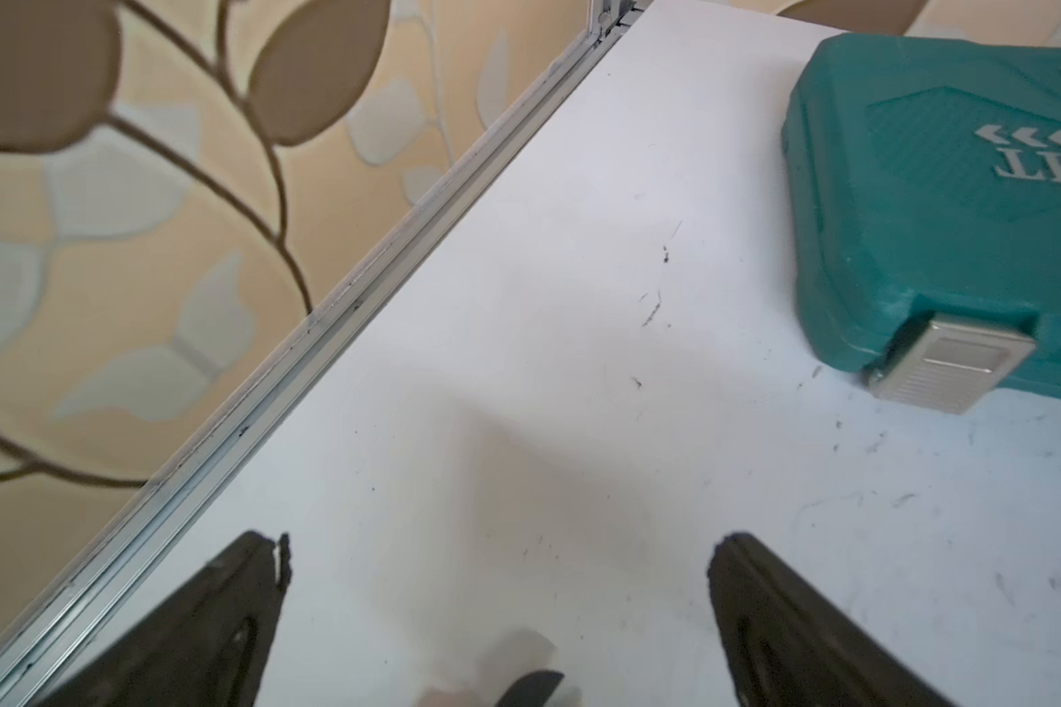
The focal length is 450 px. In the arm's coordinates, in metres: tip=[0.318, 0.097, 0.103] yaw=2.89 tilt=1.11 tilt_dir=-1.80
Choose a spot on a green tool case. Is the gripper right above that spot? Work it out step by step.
Green tool case: at (967, 154)
Spot straight below the gripper: (512, 602)
Error right in the picture ≈ 0.209 m
Error up in the picture ≈ 0.152 m
Picture right, in the arm's axes = (cos(yaw), sin(yaw)) = (cos(2.89), sin(2.89)) = (-0.969, 0.249)
Picture up, in the arm's axes = (-sin(yaw), cos(yaw)) = (-0.249, -0.969)
Move = error right × picture right + error up × picture up = 0.209 × (-0.969, 0.249) + 0.152 × (-0.249, -0.969) = (-0.240, -0.095) m
Target = tip + move = (0.318, 0.097) + (-0.240, -0.095) = (0.078, 0.002) m
Distance to move = √((-0.240)² + (-0.095)²) = 0.258 m
Lined up (within 0.02 m)? 0.258 ≥ 0.02, so no
